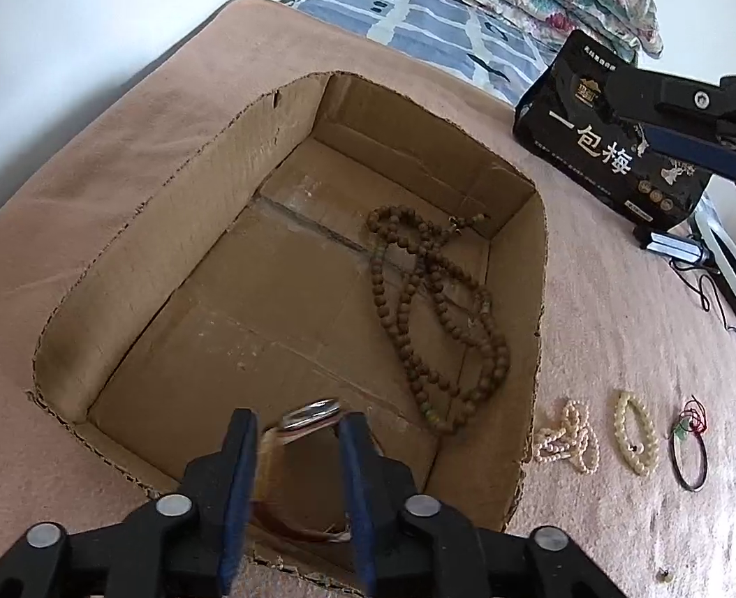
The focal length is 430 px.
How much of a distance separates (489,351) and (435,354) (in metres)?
0.030

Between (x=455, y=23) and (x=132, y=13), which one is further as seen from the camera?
(x=455, y=23)

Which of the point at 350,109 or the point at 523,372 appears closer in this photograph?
the point at 523,372

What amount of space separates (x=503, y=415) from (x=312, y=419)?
0.086m

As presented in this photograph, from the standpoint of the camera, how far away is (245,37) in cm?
36.5

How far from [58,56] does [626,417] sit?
0.481m

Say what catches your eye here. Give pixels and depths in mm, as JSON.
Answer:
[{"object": "watch", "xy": [305, 432], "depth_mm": 158}]

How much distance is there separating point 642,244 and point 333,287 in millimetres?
390

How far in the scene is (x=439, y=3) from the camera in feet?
2.486

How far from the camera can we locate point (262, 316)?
21.1cm

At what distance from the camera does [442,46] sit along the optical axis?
1.847 ft

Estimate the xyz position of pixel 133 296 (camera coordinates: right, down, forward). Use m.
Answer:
(-0.098, -0.002, 0.162)

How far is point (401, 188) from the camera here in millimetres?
301

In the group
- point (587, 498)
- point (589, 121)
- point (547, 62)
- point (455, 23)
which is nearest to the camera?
point (587, 498)

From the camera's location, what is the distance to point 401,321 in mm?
237

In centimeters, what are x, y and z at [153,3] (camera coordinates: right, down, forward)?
(-17.0, -25.8, 27.1)

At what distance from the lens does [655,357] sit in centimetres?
32.9

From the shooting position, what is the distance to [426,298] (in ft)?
0.836
